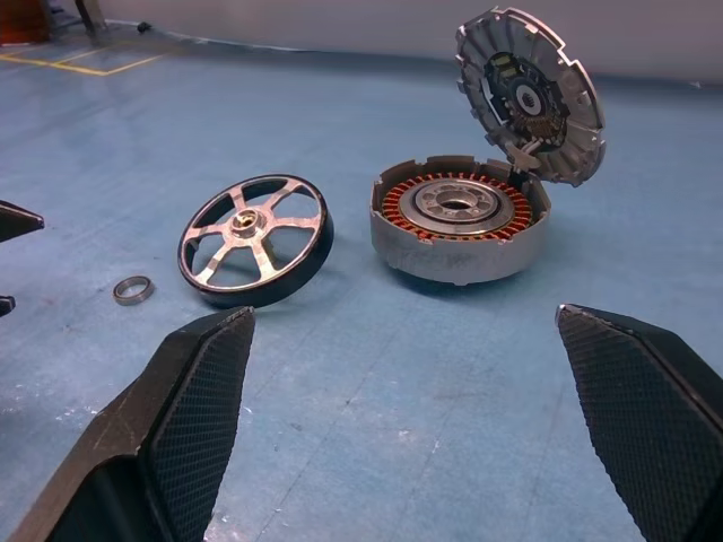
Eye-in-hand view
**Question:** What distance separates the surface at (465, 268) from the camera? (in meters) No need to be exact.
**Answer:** 0.22

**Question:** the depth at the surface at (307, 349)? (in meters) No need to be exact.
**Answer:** 0.21

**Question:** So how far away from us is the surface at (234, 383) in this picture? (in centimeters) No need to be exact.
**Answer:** 9

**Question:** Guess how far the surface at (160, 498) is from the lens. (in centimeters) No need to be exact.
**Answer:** 6

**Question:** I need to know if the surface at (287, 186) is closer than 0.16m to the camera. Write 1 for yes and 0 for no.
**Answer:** 0

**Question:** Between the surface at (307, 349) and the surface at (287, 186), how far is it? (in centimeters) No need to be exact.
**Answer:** 10

